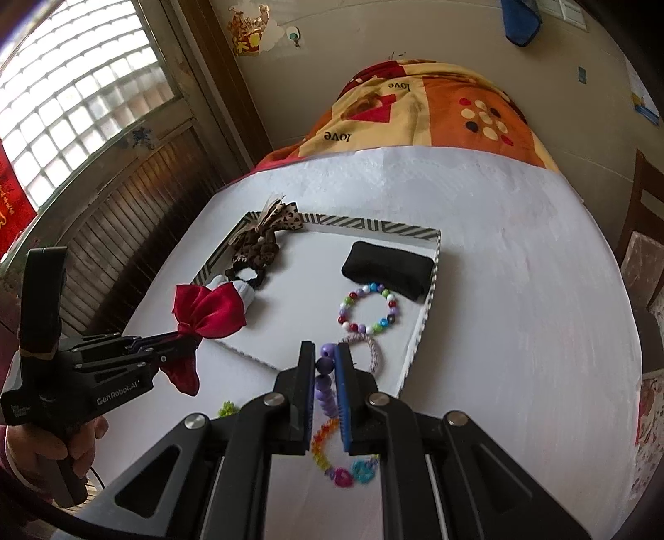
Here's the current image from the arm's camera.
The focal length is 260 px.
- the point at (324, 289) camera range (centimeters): 33.1
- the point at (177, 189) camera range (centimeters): 58.2
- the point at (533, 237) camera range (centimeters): 27.6
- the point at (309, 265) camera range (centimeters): 36.3
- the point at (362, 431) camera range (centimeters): 6.3
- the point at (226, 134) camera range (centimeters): 67.8
